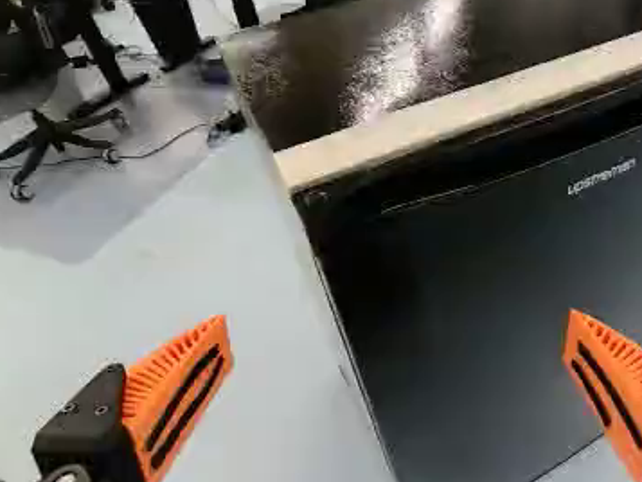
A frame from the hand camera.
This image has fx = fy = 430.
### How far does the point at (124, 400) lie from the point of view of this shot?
5.3 in.

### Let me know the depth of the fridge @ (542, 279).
14.3 in.

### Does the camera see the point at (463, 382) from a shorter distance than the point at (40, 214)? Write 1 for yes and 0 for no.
1

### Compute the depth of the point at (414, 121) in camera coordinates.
11.8 in.

